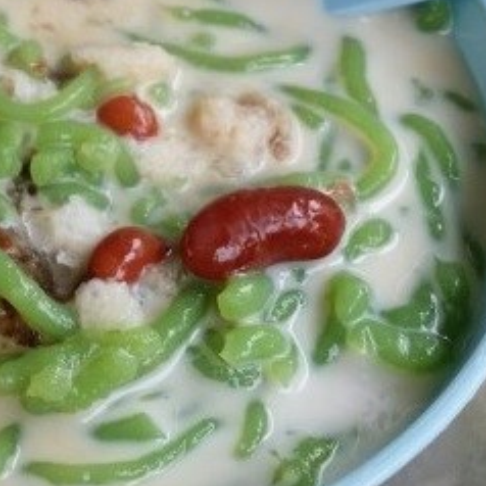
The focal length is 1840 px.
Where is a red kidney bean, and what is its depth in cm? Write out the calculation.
Location: (260, 231)
Edges: (180, 246), (344, 215)
Size in the image = sqrt((344 - 180)^2 + (246 - 215)^2) = 167 px
Real size ≈ 1.9 cm
Depth = focal length * real size / size in the image = 1840 * 1.9 / 167 = 20.9 cm
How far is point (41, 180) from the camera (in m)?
0.217
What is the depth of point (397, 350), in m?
0.213
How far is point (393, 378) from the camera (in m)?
0.214
